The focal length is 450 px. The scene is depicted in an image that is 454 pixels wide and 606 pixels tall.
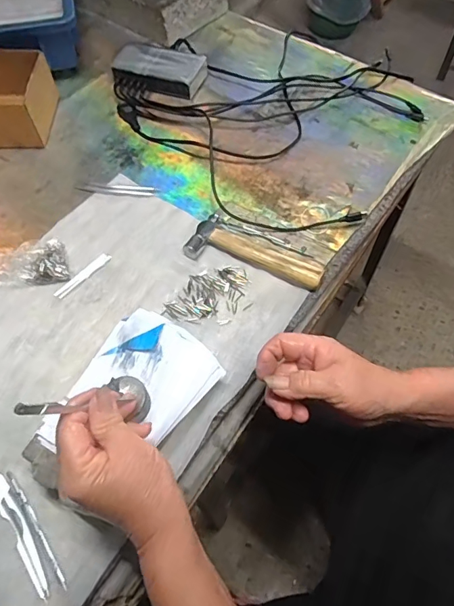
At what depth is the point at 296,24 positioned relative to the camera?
173.5cm

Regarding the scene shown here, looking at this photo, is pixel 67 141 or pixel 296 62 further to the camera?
pixel 296 62

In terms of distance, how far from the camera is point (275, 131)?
621mm

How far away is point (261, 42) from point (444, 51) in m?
1.004

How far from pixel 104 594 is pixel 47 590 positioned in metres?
0.044

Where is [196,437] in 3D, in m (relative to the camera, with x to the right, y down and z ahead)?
(-0.027, 0.121, 0.413)

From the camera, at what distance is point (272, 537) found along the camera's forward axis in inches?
33.38

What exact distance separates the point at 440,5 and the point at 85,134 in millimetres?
1646

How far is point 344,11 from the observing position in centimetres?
146.3

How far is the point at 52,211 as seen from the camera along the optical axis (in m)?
0.559

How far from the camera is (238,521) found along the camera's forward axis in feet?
2.812

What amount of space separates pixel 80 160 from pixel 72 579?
47.7 centimetres

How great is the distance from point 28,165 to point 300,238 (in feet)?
1.212

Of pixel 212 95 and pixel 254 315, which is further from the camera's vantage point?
pixel 212 95

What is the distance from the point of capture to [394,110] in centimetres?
62.4

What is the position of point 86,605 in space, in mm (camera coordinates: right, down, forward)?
(-107, 232, 360)

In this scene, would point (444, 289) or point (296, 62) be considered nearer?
point (296, 62)

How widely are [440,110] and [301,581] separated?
2.671 ft

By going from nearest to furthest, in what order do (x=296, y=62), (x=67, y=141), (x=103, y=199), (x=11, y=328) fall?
(x=11, y=328) < (x=103, y=199) < (x=67, y=141) < (x=296, y=62)

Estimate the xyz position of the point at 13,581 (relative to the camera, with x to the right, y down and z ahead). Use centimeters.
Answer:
(-16.7, 21.7, 36.9)

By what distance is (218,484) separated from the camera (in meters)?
0.873

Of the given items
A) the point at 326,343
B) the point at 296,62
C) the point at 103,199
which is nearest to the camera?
the point at 326,343

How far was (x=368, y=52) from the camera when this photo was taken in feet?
5.254
